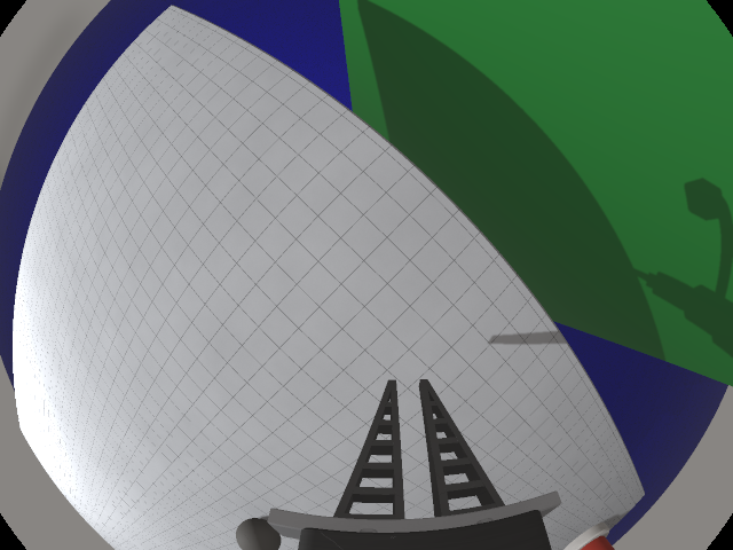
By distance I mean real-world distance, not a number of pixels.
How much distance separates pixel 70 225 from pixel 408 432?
38.0cm

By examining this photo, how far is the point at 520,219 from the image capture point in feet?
1.89

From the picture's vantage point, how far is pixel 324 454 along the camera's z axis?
16.7 cm

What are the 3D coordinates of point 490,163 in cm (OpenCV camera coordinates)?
(26.3, -23.6, 50.1)

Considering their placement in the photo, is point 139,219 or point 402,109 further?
point 402,109

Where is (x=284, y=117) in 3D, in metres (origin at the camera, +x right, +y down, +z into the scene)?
(-0.055, -0.105, 0.155)

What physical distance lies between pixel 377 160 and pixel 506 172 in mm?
452

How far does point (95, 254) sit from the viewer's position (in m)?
0.16

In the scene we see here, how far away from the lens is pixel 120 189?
0.16 metres

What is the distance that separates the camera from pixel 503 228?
0.69 metres

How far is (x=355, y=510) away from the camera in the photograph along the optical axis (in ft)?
0.56

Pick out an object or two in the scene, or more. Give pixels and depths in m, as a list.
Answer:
- ball [257,535]: 0.143 m

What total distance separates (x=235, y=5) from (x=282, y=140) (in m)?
1.79

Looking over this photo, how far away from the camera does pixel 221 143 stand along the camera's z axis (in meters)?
0.16

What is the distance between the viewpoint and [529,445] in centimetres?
16.5

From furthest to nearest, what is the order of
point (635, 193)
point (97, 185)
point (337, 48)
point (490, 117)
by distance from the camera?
point (337, 48) → point (490, 117) → point (635, 193) → point (97, 185)

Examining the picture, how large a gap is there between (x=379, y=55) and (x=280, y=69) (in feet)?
1.43
